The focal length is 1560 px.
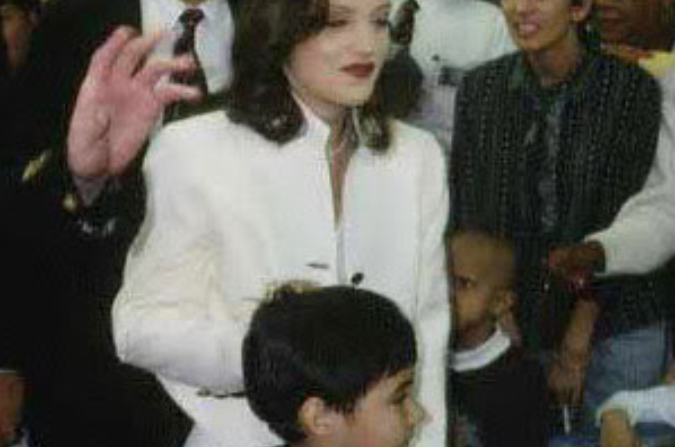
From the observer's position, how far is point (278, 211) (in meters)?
1.45

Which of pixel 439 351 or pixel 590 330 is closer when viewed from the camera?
pixel 439 351

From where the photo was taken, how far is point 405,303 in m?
1.48

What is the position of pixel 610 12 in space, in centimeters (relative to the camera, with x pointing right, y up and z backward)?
(37, 29, -215)

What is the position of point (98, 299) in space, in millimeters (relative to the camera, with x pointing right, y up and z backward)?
(-248, -79, -1612)

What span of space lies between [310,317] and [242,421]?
0.17 metres

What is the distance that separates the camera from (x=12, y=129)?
158 centimetres

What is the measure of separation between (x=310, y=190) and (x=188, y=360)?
194 mm

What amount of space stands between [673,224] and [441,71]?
0.36 metres

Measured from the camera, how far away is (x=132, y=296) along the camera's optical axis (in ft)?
4.79

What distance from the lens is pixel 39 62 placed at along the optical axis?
180 cm

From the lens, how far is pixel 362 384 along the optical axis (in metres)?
1.31

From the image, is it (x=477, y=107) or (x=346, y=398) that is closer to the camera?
(x=346, y=398)

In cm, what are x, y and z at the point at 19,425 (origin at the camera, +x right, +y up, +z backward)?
(-35, -22, -171)

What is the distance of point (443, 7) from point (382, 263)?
72 cm

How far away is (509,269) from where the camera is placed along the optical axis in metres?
1.83

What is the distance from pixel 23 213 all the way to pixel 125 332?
198 millimetres

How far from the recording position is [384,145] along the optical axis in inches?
58.6

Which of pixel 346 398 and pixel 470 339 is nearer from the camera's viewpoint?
pixel 346 398

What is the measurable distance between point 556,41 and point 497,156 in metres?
0.16

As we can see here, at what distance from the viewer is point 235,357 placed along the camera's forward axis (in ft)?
4.62
